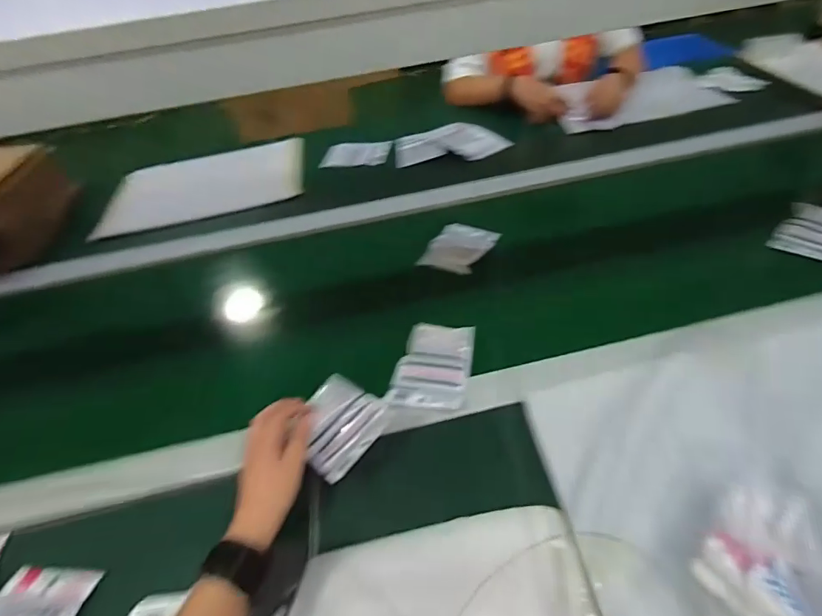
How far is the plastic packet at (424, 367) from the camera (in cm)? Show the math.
Edge pixels: (393, 370), (471, 370)
Physical size ≈ 10.6 cm
Size in pixels = 471 − 393 = 78 px
Focal length ≈ 440 px
Depth = focal length × physical size ÷ size in pixels = 440 × 10.6 ÷ 78 = 59.8 cm
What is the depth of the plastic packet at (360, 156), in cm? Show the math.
Edge pixels: (323, 156), (389, 153)
Physical size ≈ 15.9 cm
Size in pixels = √((389 − 323)² + (156 − 153)²) = 66 px
Depth = focal length × physical size ÷ size in pixels = 440 × 15.9 ÷ 66 = 106.0 cm
